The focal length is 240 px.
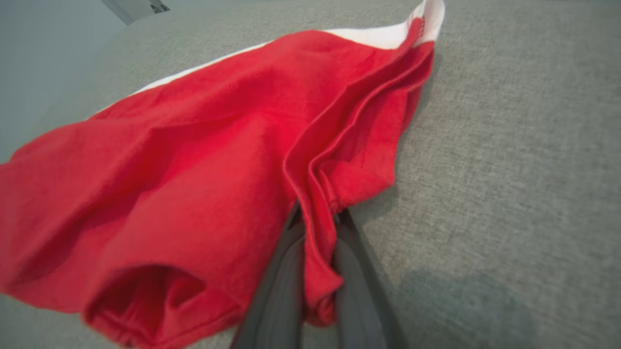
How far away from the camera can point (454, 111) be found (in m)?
0.112

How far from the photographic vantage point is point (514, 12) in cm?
12.2

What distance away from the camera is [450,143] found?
0.350ft

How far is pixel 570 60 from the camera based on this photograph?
10.0 centimetres

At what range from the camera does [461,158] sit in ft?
0.334

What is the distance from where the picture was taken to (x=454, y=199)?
0.315ft

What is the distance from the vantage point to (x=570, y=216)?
7.9 centimetres
